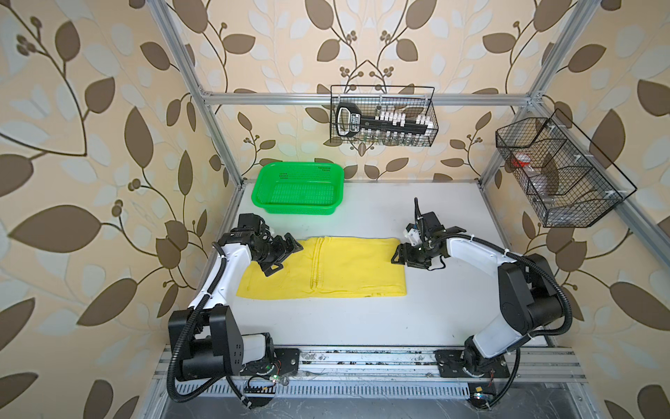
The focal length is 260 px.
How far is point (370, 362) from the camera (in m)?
0.768
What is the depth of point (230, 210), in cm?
119.0
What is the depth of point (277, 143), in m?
1.104
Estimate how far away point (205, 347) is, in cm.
43.3
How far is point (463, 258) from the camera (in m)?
0.641
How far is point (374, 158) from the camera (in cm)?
116.1
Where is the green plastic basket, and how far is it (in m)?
(282, 187), 1.205 m
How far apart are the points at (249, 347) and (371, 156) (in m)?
0.857
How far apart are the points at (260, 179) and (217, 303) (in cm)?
75.7
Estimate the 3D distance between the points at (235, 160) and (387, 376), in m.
1.041
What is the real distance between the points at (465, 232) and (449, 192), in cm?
59.6
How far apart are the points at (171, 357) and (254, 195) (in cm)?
75.4
